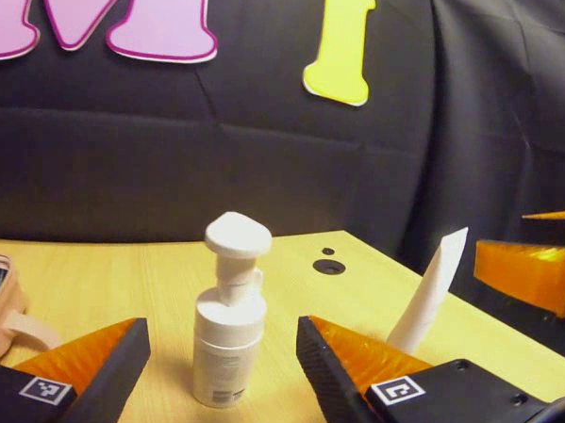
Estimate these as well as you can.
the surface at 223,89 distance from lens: 38.6 cm.
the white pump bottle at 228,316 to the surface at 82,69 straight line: 36.1 cm.
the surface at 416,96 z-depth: 59.2 cm.
